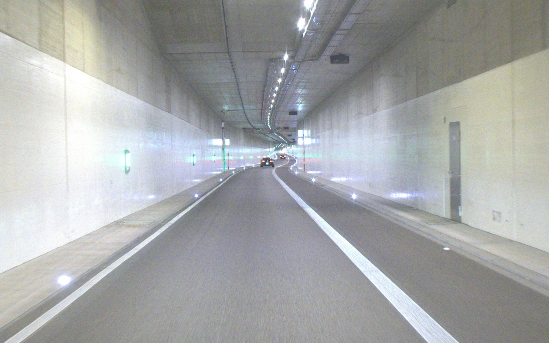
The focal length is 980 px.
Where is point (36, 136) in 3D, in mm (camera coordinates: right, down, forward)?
(-3313, -438, 13750)

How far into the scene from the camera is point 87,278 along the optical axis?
1222 centimetres

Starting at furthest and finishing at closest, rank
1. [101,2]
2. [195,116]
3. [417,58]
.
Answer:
1. [195,116]
2. [417,58]
3. [101,2]

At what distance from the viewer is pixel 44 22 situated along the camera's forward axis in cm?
1433

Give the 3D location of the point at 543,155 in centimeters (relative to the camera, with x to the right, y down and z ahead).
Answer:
(422, -19, 1526)

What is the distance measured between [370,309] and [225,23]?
68.6ft

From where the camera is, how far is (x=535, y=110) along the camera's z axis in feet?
51.3

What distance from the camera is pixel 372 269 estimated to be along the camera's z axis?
1328 centimetres

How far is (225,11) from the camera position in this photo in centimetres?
2871

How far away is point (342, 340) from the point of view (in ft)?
27.1

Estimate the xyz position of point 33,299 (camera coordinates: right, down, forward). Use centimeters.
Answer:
(-256, 139, 1045)

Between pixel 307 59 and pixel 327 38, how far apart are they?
4739mm

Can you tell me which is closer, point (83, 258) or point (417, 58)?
point (83, 258)

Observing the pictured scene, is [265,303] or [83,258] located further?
[83,258]

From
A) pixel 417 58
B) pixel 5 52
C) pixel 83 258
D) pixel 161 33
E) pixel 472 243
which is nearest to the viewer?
pixel 5 52

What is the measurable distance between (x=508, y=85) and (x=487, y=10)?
2231 mm

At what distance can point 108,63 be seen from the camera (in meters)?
20.1

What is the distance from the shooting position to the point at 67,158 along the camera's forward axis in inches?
620

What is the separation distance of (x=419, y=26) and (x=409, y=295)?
1707 centimetres

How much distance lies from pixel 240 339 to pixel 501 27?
1107cm

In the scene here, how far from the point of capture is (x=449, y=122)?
23085 mm

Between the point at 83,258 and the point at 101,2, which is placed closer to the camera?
the point at 83,258

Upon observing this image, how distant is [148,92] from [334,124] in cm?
3460
